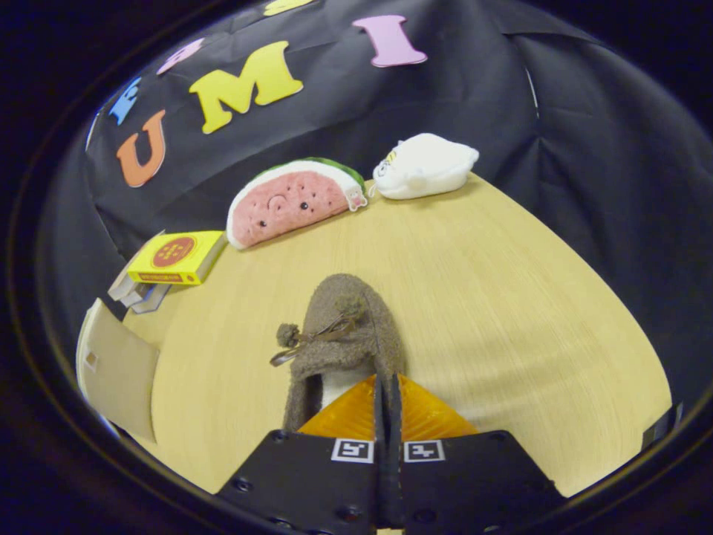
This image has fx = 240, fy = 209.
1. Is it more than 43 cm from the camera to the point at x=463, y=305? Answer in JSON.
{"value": false}
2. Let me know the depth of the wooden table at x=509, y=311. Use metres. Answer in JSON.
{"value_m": 0.191}
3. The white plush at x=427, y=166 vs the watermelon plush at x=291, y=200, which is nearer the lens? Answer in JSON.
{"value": "white plush"}
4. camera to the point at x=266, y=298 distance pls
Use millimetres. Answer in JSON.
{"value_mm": 331}
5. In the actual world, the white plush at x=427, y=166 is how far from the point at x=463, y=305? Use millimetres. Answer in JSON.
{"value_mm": 284}
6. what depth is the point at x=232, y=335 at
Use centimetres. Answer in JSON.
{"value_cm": 28.5}
